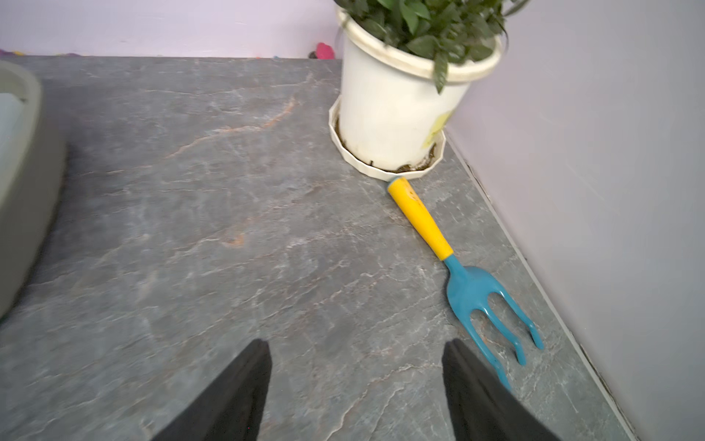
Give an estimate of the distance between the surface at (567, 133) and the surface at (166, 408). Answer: It's about 45.7 cm.
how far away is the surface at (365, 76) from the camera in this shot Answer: Close to 23.7 cm.
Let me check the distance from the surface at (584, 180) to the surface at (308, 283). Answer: Estimated: 31.9 cm.
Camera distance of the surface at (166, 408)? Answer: 17.6 cm.
